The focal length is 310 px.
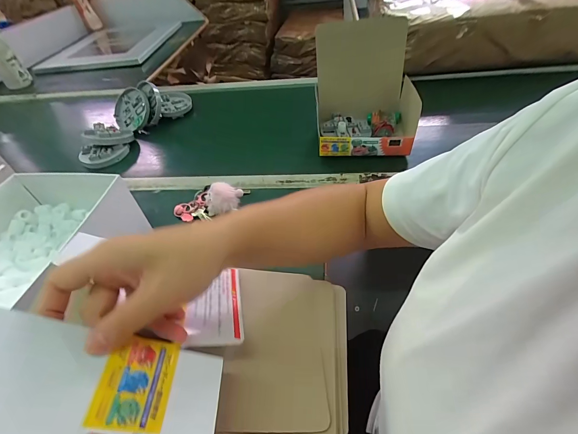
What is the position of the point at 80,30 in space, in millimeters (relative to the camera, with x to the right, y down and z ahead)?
(-1008, -905, 1512)

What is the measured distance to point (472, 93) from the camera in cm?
82.7

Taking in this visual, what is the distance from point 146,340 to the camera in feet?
0.77

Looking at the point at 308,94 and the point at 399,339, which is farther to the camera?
the point at 308,94

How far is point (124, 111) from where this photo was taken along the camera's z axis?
0.78m

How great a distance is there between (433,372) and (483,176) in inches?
5.56

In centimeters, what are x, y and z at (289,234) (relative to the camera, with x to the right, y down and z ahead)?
(0.0, 1.7, 30.5)

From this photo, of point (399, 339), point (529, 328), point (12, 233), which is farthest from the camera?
point (12, 233)

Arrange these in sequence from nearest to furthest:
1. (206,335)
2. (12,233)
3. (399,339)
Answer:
(399,339) → (206,335) → (12,233)

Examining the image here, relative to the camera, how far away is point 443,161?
0.909 ft

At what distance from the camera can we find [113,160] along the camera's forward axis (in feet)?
2.26

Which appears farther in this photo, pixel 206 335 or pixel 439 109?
pixel 439 109

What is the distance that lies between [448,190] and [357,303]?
1002 mm

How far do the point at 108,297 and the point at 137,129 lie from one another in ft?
2.17

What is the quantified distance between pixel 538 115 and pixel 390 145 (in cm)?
37.6

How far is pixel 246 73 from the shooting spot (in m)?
2.27

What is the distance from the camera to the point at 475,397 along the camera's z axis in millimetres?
175

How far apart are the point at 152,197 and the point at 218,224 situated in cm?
38.6

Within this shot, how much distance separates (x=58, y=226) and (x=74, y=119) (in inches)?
32.16

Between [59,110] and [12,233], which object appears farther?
[59,110]

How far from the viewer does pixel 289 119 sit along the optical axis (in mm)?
889

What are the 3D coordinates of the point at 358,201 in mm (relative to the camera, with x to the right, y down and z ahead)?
(78, -17, 348)

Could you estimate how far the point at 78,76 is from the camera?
1.19 metres
